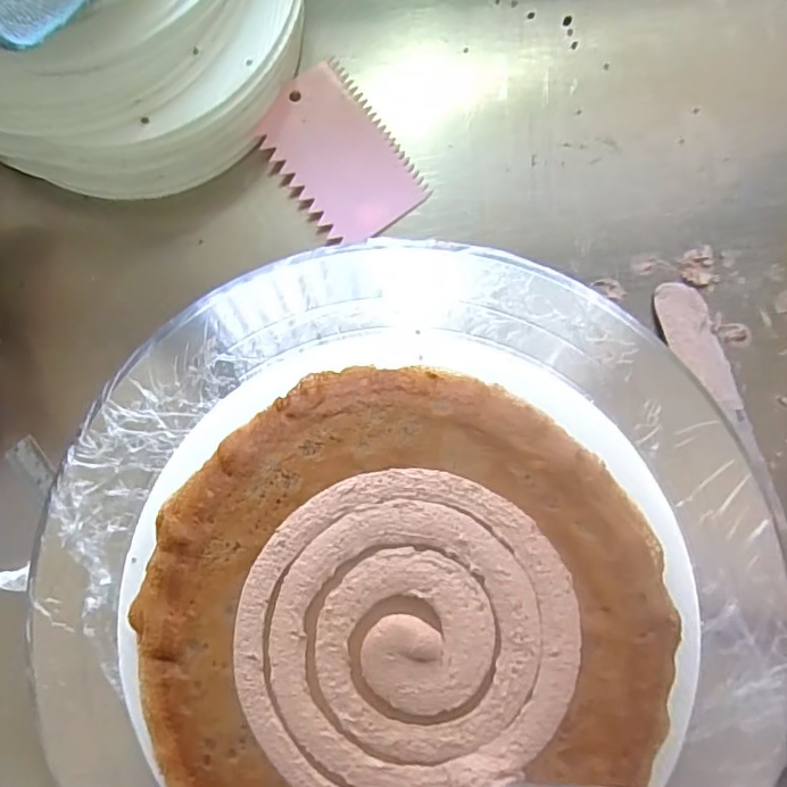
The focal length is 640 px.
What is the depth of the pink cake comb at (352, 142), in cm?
40.3
